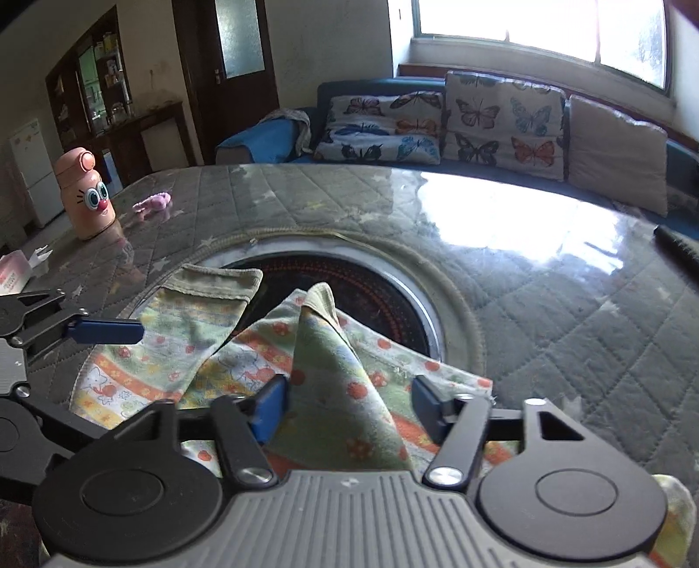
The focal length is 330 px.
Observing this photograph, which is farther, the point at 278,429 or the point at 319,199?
the point at 319,199

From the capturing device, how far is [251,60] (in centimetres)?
192.3

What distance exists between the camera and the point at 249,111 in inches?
83.50

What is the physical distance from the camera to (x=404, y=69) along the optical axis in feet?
5.190

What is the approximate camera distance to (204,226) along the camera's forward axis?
0.359 metres

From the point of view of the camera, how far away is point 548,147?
1.175 meters

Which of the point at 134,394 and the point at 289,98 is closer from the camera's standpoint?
the point at 134,394

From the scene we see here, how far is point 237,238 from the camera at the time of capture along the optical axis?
327 millimetres

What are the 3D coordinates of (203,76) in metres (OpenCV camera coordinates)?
(-1.181, -1.830, 1.959)

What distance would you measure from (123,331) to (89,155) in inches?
15.66

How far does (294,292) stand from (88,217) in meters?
0.424

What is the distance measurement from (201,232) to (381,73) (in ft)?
5.601

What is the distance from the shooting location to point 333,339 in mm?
156

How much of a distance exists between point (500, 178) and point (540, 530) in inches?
57.82

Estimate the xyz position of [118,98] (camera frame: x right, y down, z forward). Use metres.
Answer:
(-2.366, -2.083, 2.174)

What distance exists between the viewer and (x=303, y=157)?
4.914 feet

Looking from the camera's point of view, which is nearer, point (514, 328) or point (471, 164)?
point (514, 328)

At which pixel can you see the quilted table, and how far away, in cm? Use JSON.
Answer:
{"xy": [545, 306], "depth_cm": 21.9}
